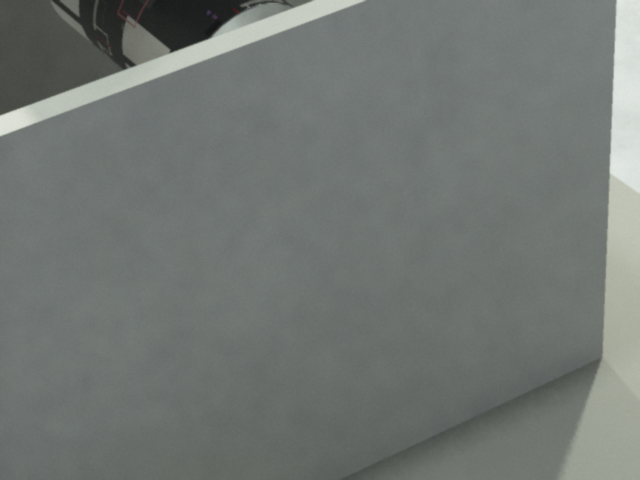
### How far back from the lens is point (361, 200)? [inches] Reply in plain English.
41.9 inches or so.

### How far back from the lens is point (59, 285)? [inches] Reply in plain English.
39.1 inches or so.

### How far back from the lens is point (550, 297)? [inches] Reply in plain English.
45.6 inches or so.

### How far back from the lens is point (625, 168)? [inches] Reply in plain English.
112.3 inches or so.

### How far back from the lens is point (600, 34)? [inches] Reply in plain English.
43.3 inches or so.

### How far back from the lens is point (624, 7)? [inches] Reply in plain English.
123.2 inches or so.

### How far does point (480, 289) lie from the point of view of this shot? [inches] Reply in plain English.
I'd estimate 44.5 inches.

### Any idea how far point (624, 7) is from point (625, 168)? [inches] Reply in plain English.
Close to 13.3 inches.

